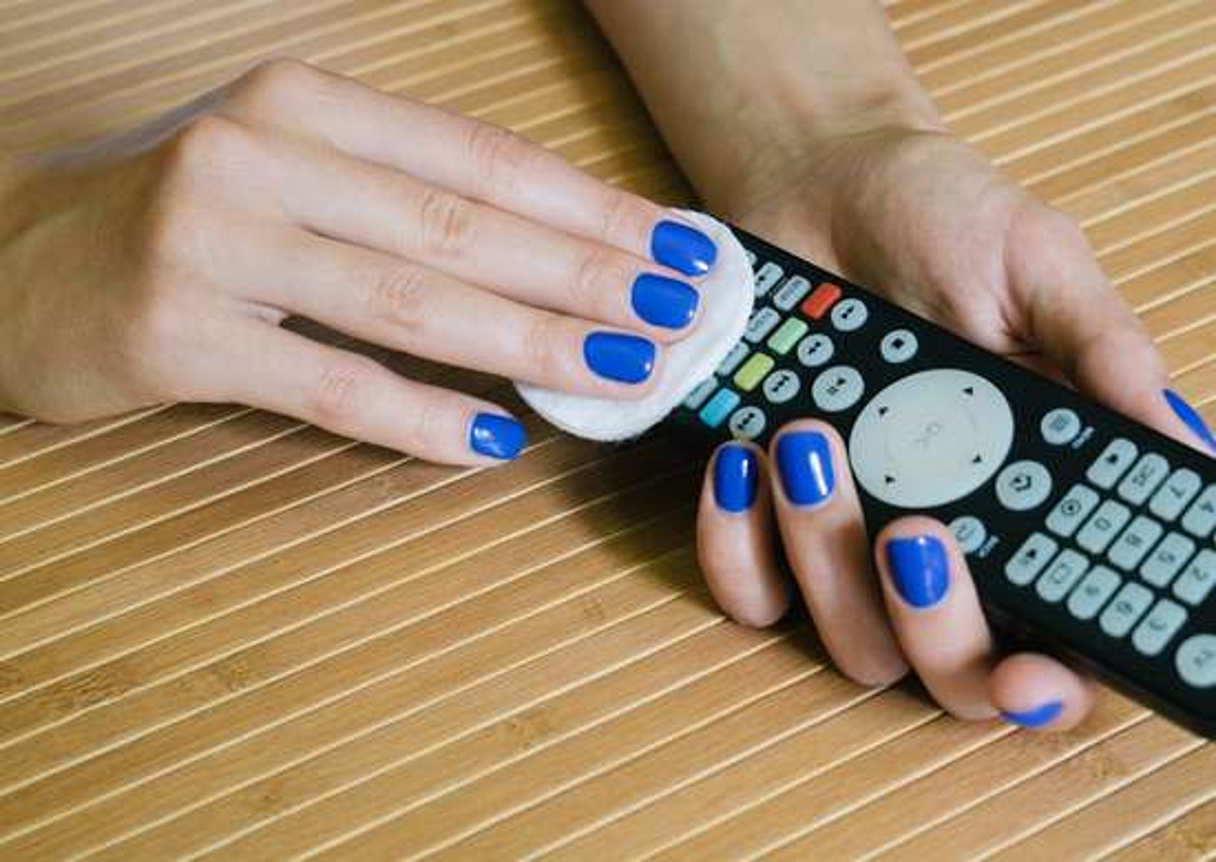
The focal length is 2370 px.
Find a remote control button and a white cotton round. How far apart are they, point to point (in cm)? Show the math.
Remote control button: at (931, 438), depth ~ 41.5 cm
White cotton round: at (673, 359), depth ~ 43.6 cm
Offset in the image plane ~ 4.7 cm
Depth offset = 43.6 - 41.5 = 2.1 cm
Total distance = sqrt(offset in the image plane**2 + depth offset**2) = sqrt(4.7**2 + 2.1**2) = 5.1 cm
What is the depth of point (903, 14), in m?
0.537
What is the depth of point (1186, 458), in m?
0.401
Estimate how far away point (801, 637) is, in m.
0.422
